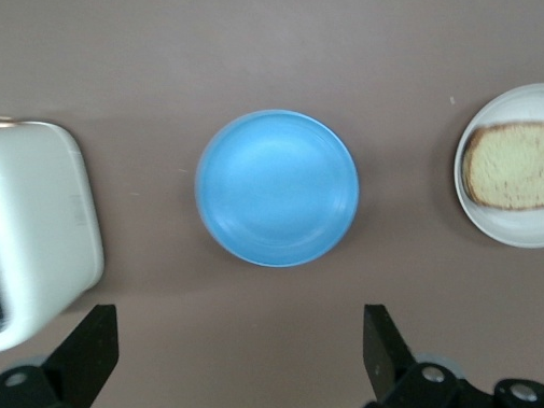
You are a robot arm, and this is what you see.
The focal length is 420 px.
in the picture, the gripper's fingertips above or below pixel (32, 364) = above
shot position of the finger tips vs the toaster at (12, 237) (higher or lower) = lower
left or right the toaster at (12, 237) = left
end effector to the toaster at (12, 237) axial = 9 in
